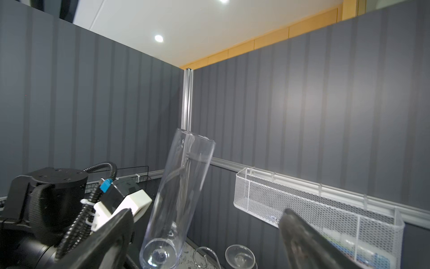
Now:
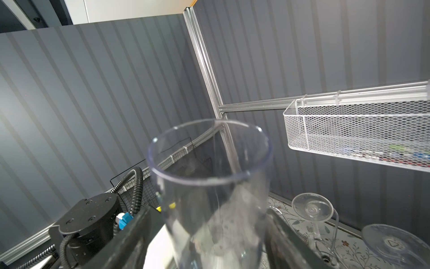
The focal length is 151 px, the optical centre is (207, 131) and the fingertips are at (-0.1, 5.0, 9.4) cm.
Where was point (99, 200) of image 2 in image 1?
[70, 171]
